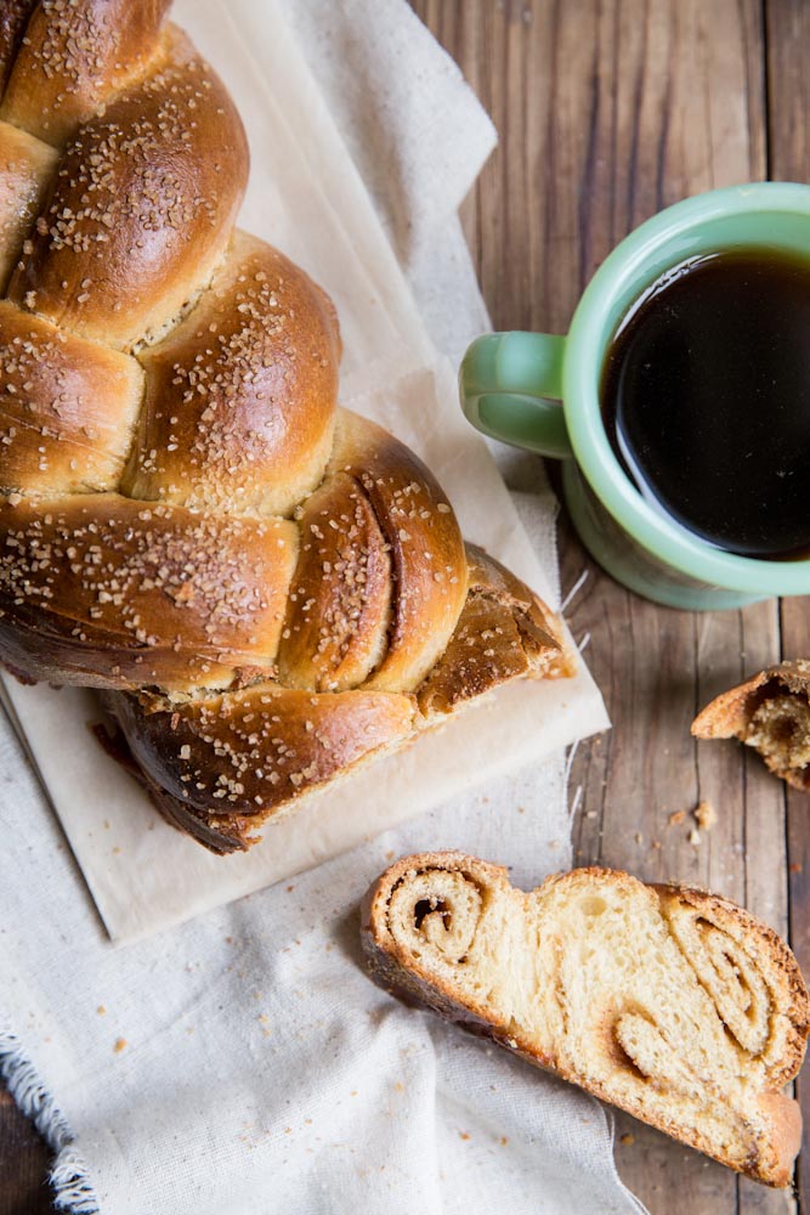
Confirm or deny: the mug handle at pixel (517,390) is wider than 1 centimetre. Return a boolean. True
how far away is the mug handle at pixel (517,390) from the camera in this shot I'd estimate 37.0 centimetres.
